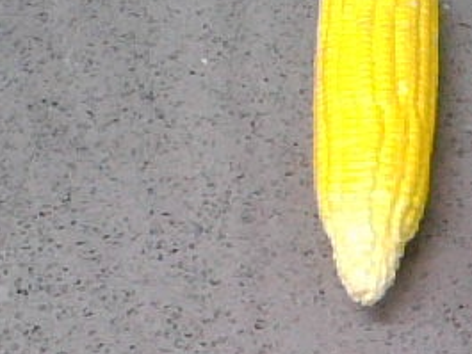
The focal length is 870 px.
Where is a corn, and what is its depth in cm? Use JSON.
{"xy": [376, 43], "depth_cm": 33.9}
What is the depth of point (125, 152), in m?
0.367
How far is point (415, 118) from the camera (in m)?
0.323
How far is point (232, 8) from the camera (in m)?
0.426
